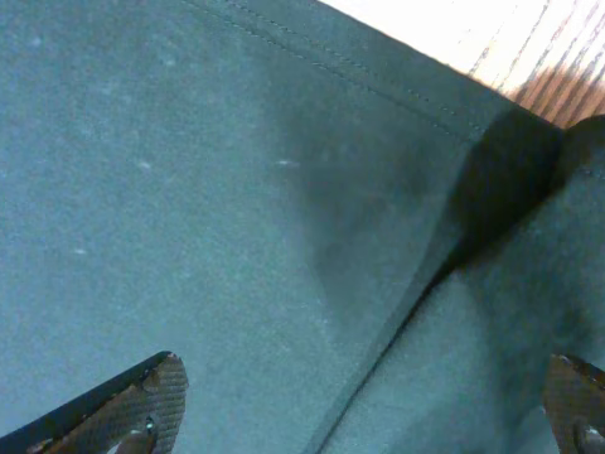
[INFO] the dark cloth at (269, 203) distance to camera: 6.4 inches
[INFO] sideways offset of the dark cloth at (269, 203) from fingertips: left: 1.5 inches
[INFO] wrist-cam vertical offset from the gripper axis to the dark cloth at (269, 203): up: 0.5 inches
